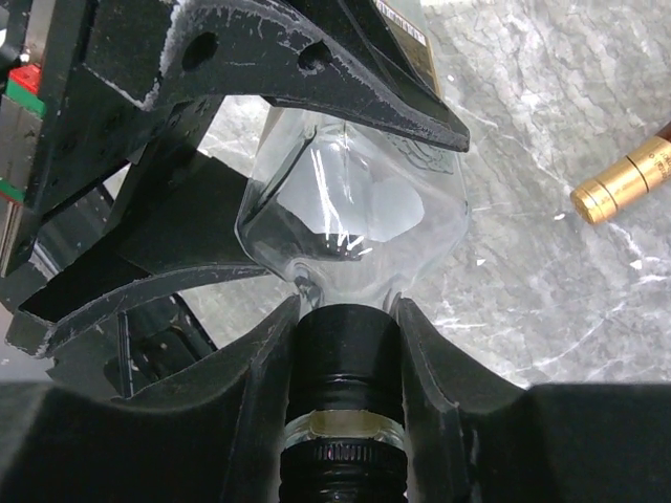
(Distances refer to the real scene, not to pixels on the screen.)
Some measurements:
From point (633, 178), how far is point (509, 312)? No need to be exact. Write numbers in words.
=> Thirteen centimetres
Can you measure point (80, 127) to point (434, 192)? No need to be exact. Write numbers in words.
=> Ten centimetres
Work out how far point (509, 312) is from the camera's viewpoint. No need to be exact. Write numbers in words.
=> Thirty-five centimetres
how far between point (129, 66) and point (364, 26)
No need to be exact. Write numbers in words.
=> Ten centimetres
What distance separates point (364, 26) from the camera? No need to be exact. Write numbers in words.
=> Fifteen centimetres
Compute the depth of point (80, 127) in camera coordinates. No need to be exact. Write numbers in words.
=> Nine centimetres
